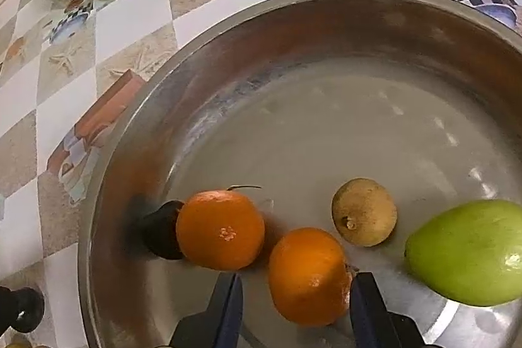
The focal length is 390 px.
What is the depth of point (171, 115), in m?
0.182
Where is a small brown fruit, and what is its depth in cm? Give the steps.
Location: (362, 205)
Opposite edges: (348, 181), (378, 243)
Size in the image = sqrt((378 - 348)^2 + (243 - 181)^2) = 69 px
Actual size ≈ 2.6 cm
Depth = focal length * actual size / size in the image = 390 * 2.6 / 69 = 14.7 cm
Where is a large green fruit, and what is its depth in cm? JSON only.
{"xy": [481, 253], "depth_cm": 11.4}
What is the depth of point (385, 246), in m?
0.156
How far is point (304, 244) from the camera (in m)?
0.132
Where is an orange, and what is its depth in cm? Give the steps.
Location: (306, 276)
Opposite edges: (309, 227), (309, 325)
Size in the image = 325 - 227 = 98 px
Actual size ≈ 3.5 cm
Depth = focal length * actual size / size in the image = 390 * 3.5 / 98 = 13.9 cm
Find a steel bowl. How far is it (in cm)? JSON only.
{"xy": [310, 91], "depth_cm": 18.3}
